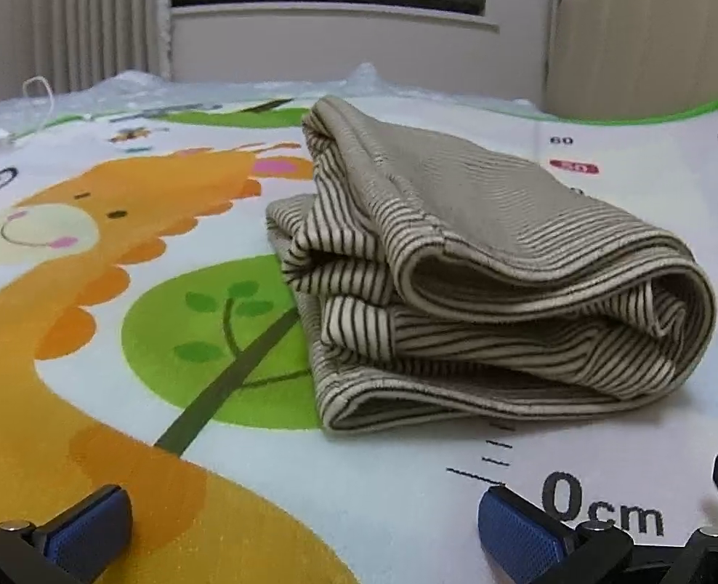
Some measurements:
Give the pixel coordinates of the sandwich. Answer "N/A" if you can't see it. N/A
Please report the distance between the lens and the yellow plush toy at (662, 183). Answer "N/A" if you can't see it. N/A
